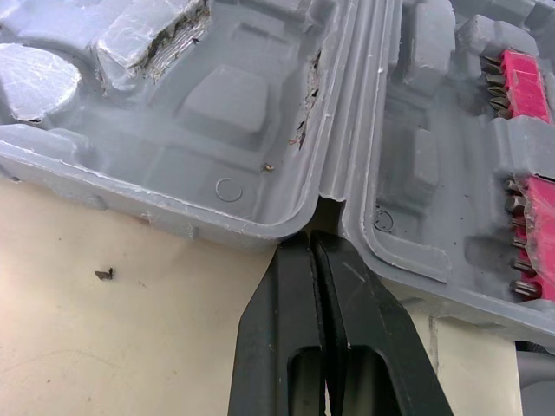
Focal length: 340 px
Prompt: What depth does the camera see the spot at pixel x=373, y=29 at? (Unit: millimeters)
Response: 125

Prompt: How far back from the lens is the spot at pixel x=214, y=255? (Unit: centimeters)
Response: 10.0

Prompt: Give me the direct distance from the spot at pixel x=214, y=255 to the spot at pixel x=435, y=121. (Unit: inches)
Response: 4.1

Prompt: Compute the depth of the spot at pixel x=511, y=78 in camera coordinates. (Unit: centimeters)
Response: 14.5

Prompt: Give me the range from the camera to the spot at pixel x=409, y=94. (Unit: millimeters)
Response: 141

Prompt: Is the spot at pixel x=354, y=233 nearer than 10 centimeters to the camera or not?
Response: Yes

